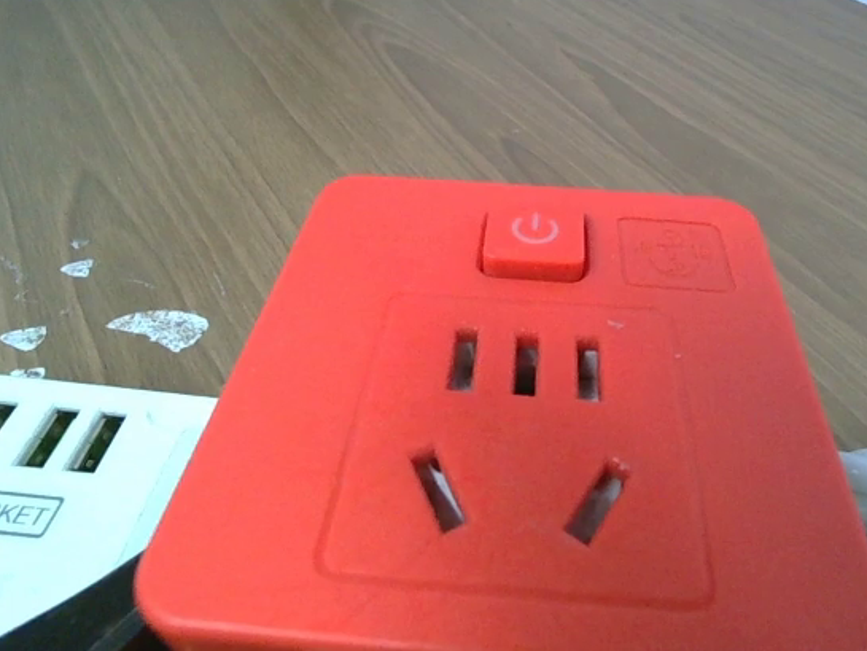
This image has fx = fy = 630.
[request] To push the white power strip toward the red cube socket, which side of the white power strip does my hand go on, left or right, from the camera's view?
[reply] Left.
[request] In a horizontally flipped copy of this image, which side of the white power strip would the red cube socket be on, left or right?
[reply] Left.
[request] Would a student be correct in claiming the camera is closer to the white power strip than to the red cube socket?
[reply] No.
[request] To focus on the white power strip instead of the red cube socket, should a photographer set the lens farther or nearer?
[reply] Farther.
